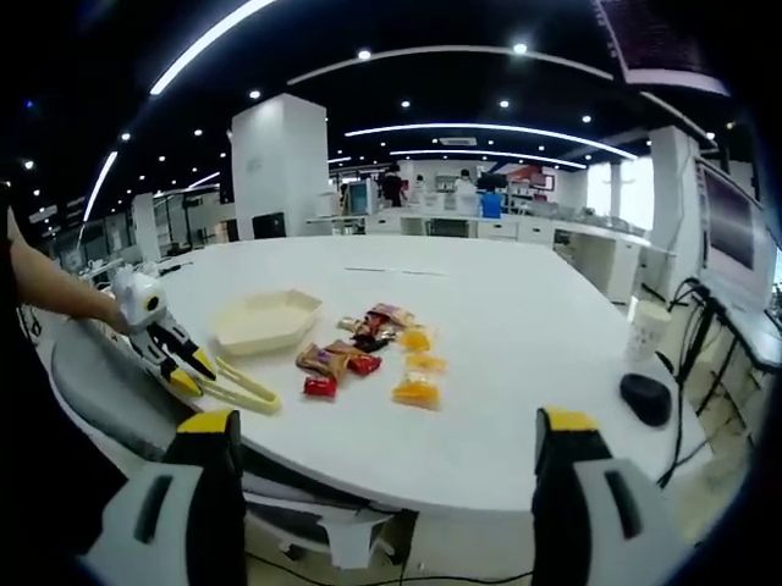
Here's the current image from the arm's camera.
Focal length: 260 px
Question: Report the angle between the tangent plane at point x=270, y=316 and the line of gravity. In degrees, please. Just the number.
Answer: 88

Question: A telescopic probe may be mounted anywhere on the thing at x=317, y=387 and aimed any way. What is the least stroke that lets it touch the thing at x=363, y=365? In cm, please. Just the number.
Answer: 3.2

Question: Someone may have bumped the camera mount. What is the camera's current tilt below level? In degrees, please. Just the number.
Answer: 22

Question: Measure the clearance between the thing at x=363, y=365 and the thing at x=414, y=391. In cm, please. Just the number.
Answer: 4.5

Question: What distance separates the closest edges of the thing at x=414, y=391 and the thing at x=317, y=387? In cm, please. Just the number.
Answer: 6.4

